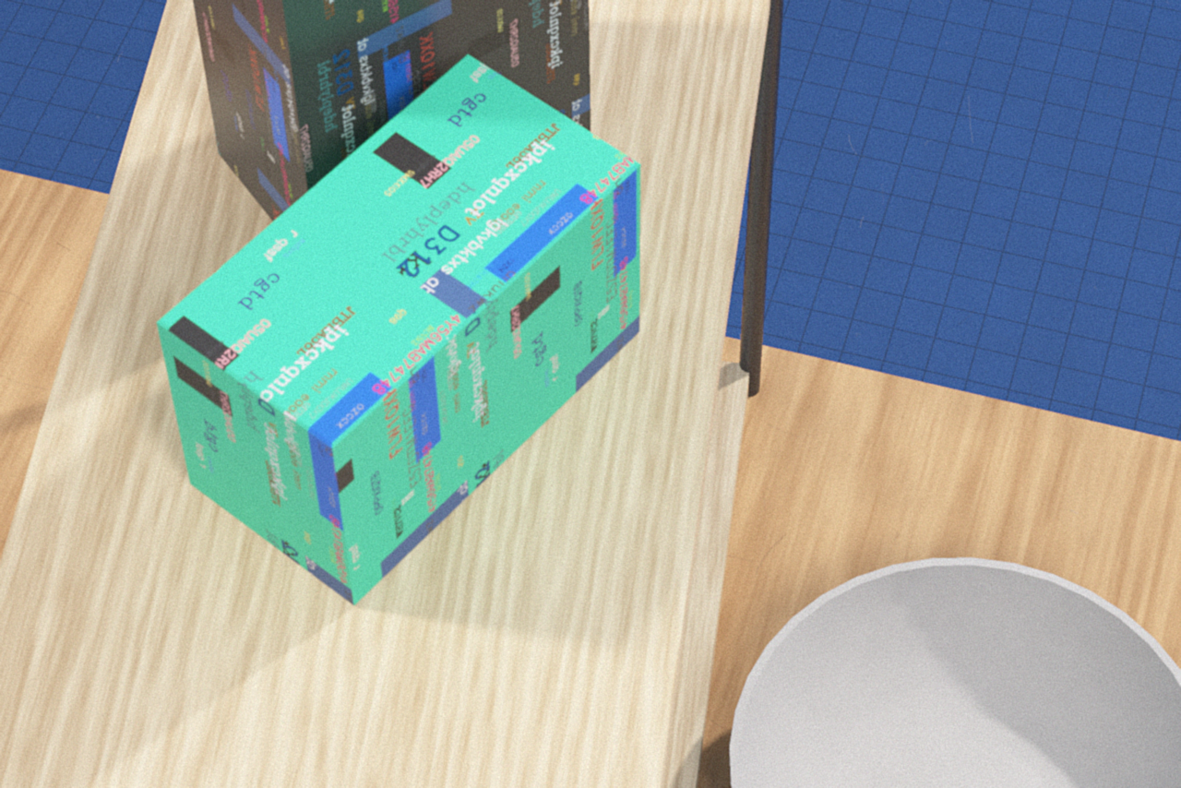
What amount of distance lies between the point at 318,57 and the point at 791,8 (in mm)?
1584

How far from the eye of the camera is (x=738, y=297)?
218.9 centimetres

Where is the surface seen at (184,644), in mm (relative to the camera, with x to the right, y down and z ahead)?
(-109, 67, 805)

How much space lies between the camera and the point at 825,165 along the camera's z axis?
7.424 ft

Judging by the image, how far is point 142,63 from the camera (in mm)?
2331

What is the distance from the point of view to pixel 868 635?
1.038 meters

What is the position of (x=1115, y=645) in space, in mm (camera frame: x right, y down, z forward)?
(180, 86, 1023)

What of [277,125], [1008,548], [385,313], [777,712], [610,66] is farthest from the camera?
[1008,548]

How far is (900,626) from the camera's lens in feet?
3.415

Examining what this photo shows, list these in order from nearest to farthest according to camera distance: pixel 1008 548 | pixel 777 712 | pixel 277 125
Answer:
pixel 277 125
pixel 777 712
pixel 1008 548

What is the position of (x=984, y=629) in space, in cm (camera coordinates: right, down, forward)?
(13.7, 8.2, 104.2)

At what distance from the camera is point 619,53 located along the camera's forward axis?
929mm

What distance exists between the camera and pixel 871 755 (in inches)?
40.83

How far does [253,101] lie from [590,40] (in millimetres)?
131

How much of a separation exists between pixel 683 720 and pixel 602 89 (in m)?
0.237

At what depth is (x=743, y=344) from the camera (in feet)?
3.640

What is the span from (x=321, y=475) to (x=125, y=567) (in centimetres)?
8.3

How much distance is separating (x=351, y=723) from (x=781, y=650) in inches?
10.22

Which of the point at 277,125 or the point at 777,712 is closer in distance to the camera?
the point at 277,125

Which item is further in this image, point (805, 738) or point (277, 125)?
point (805, 738)

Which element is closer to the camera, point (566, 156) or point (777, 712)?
point (566, 156)

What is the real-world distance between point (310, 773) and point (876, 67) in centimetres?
160.6

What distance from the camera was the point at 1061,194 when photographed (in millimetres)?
2244
